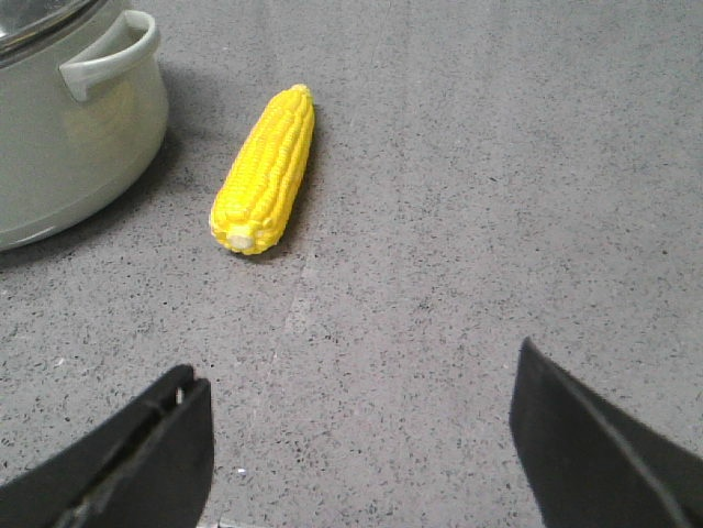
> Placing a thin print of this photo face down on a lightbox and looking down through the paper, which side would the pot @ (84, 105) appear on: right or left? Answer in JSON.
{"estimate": "right"}
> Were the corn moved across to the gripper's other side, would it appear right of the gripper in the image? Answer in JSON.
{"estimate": "yes"}
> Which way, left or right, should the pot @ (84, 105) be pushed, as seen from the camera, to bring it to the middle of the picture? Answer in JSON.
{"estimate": "right"}
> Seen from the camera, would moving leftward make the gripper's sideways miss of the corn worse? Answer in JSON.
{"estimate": "no"}
